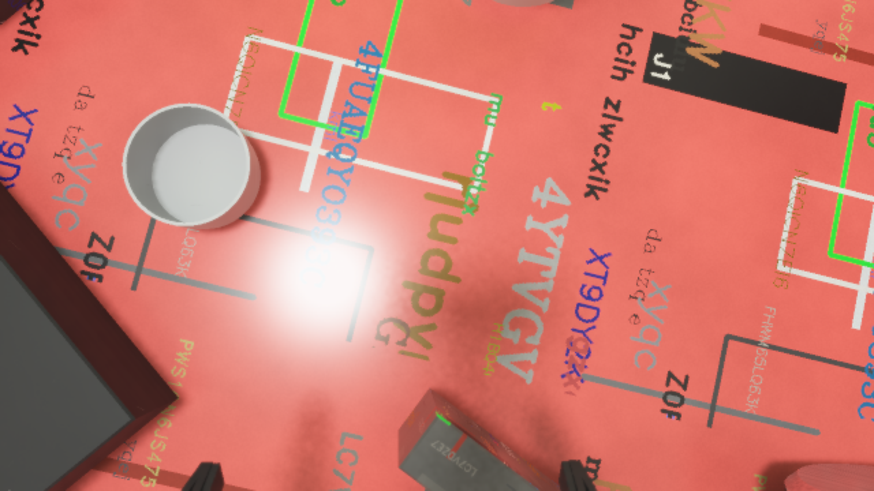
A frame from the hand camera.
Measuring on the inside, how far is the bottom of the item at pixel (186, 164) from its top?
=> 2.0 cm
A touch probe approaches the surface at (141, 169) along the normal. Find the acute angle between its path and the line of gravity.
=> 87 deg
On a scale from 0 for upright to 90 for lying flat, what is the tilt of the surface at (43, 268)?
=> 0 deg
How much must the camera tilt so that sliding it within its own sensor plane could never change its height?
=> 6 deg
